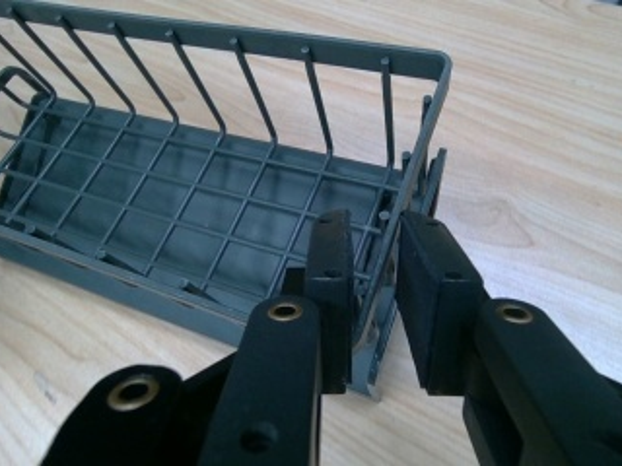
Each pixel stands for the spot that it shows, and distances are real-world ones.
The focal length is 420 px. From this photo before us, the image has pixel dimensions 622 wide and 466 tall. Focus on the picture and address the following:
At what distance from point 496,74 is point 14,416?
31.3 centimetres

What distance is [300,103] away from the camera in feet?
0.853

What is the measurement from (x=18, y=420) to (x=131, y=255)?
95 millimetres

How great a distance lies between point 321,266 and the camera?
81mm

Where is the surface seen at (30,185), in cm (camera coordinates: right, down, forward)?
(-15.6, -2.7, 24.4)

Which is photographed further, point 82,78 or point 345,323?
point 82,78

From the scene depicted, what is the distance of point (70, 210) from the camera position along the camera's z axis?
0.226m

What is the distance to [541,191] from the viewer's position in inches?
7.98

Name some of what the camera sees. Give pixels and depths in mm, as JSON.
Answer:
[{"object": "basket", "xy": [317, 45], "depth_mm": 145}]

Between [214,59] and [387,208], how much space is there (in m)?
0.179

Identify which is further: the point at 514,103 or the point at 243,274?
the point at 514,103

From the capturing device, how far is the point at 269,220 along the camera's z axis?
0.207m

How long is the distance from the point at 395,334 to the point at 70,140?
20.6 centimetres

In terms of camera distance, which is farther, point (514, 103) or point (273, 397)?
point (514, 103)

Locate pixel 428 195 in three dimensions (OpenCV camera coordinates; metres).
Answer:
(0.049, -0.016, 0.174)

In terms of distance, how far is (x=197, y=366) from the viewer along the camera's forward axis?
20.3cm

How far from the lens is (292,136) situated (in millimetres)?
250

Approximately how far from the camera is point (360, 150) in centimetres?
23.6
